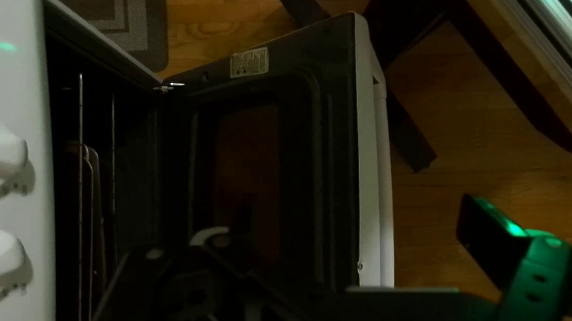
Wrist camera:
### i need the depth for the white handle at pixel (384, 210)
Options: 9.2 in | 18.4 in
18.4 in

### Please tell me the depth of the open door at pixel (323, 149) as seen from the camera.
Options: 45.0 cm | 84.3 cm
45.0 cm

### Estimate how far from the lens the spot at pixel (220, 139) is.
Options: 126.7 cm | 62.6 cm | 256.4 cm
62.6 cm

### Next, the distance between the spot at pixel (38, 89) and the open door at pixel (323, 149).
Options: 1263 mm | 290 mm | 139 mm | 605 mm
290 mm

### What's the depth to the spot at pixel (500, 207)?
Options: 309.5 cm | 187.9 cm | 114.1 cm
114.1 cm

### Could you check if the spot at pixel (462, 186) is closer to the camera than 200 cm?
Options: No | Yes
Yes

